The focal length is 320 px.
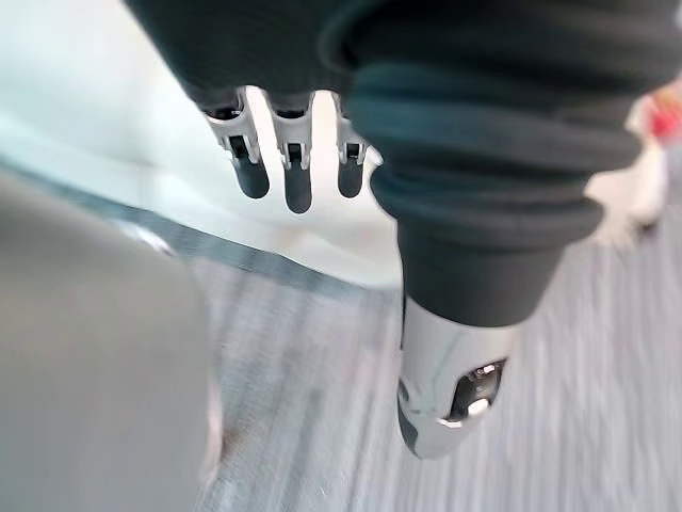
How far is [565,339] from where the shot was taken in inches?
37.79

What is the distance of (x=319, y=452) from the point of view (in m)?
0.594

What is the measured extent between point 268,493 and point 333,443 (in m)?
0.133

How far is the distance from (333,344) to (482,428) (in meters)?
0.440

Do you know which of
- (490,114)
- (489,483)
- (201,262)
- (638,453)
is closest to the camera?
(490,114)

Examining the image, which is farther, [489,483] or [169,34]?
[489,483]

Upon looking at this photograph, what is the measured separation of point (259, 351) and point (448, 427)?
0.555 meters

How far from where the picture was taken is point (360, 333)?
26.49 inches

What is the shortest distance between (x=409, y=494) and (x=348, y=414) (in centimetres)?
21.5

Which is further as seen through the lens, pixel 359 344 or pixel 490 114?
pixel 359 344

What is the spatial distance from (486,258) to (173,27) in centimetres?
6.0

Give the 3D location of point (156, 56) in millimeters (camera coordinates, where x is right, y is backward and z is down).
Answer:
(-132, -221, -142)

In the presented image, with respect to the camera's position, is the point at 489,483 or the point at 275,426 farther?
the point at 489,483

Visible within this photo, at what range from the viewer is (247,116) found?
4.99 inches

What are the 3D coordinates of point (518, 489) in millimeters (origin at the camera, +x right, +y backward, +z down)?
(415, -791, 550)

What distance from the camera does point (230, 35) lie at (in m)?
0.049

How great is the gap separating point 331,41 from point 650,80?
4.1 centimetres

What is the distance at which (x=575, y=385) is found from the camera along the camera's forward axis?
0.947 meters

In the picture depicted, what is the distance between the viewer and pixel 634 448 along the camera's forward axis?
1.024 m

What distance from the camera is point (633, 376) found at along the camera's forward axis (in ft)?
3.561

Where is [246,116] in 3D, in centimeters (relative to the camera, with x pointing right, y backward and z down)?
(-4.0, -12.5, -5.7)

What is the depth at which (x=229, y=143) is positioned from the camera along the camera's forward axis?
0.138 metres

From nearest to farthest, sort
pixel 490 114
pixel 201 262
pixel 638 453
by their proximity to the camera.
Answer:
pixel 490 114 → pixel 201 262 → pixel 638 453
